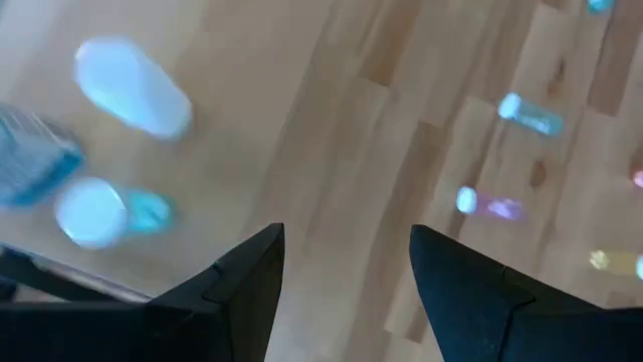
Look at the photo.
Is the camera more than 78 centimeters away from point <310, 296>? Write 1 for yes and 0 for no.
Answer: 0
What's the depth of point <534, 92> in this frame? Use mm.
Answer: I'd estimate 381 millimeters.
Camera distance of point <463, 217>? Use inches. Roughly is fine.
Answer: It's about 14 inches away.
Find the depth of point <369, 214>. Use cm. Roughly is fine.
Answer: Depth: 36 centimeters.
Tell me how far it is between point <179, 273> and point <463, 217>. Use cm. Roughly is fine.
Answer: Looks like 31 centimeters.
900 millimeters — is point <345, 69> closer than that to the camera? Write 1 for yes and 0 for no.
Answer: 1
